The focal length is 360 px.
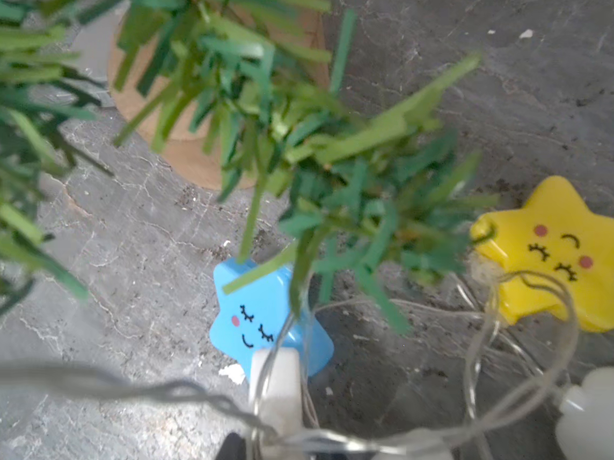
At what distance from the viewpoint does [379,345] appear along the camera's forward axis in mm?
159

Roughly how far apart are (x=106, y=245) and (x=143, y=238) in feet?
0.078

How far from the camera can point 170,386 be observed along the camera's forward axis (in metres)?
0.165

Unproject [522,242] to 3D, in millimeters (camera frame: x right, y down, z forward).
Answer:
(85, 5, 150)

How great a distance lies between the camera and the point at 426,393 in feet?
0.494

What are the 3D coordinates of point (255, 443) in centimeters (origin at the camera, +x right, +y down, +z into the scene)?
(-1.5, 5.6, 9.9)

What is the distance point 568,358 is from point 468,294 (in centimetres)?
4.1

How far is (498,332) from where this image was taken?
0.154m

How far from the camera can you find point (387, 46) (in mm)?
207

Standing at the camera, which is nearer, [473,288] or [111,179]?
[473,288]

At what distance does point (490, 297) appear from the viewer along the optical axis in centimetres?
15.8

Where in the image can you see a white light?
(277, 402)

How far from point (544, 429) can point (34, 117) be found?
18.2 centimetres

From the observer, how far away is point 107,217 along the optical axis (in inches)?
8.12

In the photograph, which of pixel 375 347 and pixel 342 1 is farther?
pixel 342 1

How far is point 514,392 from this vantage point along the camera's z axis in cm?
14.6

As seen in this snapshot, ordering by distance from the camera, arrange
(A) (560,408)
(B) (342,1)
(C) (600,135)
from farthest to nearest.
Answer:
(B) (342,1)
(C) (600,135)
(A) (560,408)

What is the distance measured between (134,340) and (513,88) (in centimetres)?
22.4
